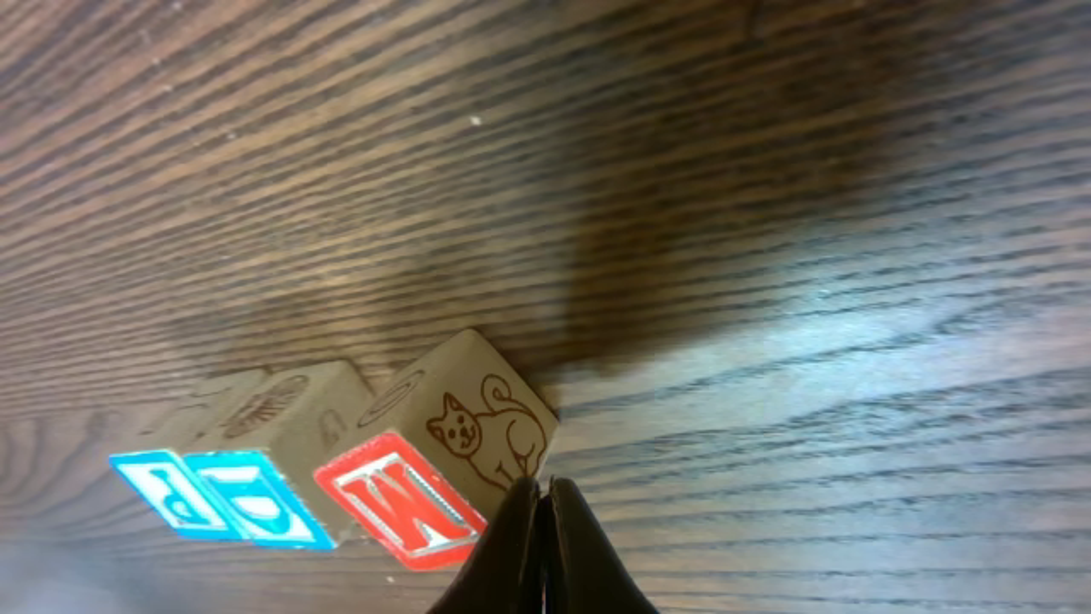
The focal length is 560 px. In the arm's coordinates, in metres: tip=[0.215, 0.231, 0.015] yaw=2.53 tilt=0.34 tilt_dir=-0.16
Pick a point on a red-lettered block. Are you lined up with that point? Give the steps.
Red-lettered block: at (380, 478)
Where the gripper would land: (577, 408)
Error right in the picture: about -0.028 m
Error up in the picture: about 0.003 m
Picture right, in the arm's axes = (cos(yaw), sin(yaw)) = (cos(2.53), sin(2.53)) = (-0.819, 0.574)
Picture up, in the arm's axes = (-sin(yaw), cos(yaw)) = (-0.574, -0.819)
Move = error right * picture right + error up * picture up = -0.028 * (-0.819, 0.574) + 0.003 * (-0.574, -0.819) = (0.021, -0.019) m
Goal = tip + move = (0.215, 0.231) + (0.021, -0.019) = (0.236, 0.212) m
Distance to move = sqrt(0.021^2 + (-0.019)^2) = 0.028 m
Lined up (within 0.02 m)? 0.028 >= 0.02, so no
